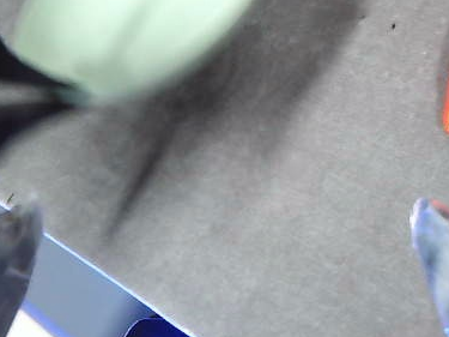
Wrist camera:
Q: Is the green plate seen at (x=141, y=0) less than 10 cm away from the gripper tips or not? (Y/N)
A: N
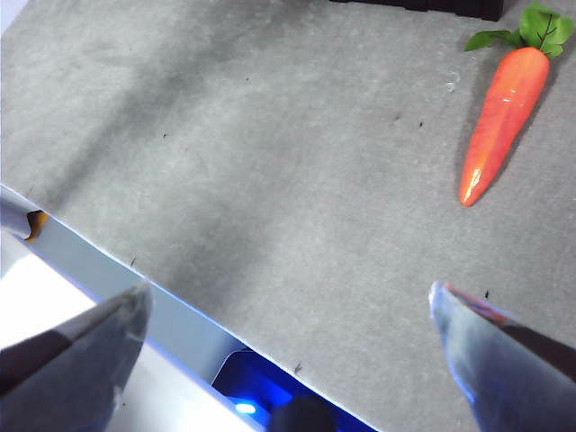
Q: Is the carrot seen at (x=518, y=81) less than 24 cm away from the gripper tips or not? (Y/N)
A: N
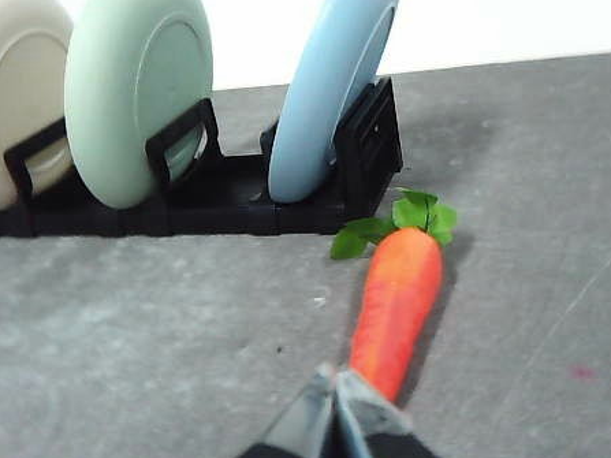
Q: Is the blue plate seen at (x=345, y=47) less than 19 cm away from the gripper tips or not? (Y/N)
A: N
